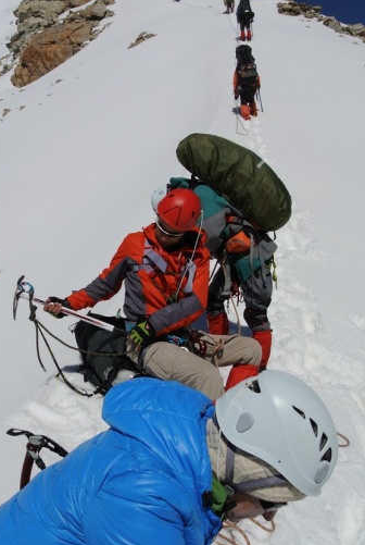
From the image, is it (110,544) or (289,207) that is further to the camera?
(289,207)

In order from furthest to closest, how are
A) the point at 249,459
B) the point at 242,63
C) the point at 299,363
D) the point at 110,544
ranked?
the point at 242,63 > the point at 299,363 > the point at 249,459 > the point at 110,544

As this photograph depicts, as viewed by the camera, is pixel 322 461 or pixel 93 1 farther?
pixel 93 1

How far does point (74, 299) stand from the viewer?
352cm

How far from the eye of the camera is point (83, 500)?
49.7 inches

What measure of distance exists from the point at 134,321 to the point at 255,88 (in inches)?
359

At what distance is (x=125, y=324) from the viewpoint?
3688 millimetres

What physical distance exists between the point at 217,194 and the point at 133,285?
1.16 m

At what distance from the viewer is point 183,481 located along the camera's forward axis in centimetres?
130

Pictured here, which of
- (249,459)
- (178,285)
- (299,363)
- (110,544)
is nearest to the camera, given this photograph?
(110,544)

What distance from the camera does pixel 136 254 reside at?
10.8ft

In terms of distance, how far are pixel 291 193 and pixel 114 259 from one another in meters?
5.10

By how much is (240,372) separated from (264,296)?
70 cm

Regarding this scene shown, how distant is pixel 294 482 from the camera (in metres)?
1.46

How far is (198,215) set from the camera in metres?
3.11

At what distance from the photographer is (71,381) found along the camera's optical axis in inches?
147

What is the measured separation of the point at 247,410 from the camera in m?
1.50

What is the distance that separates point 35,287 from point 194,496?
6.06 metres

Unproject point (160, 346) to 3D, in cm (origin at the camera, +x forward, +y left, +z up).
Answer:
(321, 17, -55)

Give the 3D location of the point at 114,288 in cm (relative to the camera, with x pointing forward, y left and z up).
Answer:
(351, 56, -14)

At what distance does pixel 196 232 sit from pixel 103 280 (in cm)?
82

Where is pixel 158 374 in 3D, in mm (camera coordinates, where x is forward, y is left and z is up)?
(3166, 182, -754)

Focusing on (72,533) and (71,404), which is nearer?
(72,533)
